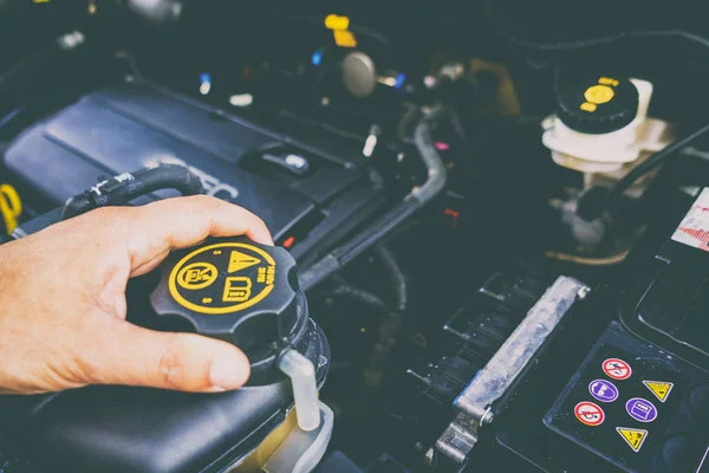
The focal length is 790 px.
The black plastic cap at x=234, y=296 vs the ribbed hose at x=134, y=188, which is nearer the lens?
the black plastic cap
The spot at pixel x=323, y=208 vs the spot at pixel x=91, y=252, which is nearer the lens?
the spot at pixel x=91, y=252
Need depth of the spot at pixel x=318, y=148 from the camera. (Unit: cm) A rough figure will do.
66 centimeters
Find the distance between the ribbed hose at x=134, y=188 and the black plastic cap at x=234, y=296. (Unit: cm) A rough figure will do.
13 centimeters
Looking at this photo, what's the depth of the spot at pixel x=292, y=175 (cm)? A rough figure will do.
62 centimeters
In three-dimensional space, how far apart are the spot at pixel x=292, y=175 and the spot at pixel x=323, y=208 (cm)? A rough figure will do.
5 centimeters
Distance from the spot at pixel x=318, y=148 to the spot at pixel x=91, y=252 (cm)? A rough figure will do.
31 centimeters
